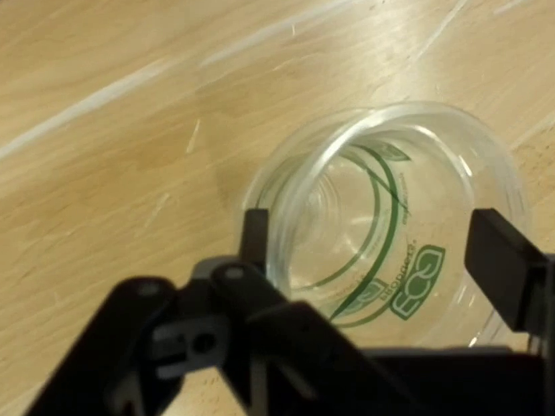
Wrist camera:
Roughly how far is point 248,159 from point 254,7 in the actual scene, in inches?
That's roughly 3.2 in.

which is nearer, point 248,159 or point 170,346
Point 170,346, I think.

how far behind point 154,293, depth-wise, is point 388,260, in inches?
7.0 in more distance.

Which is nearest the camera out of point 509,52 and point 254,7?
Point 254,7 is closest.

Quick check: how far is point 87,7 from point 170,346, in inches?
Around 7.8 in, point to point.

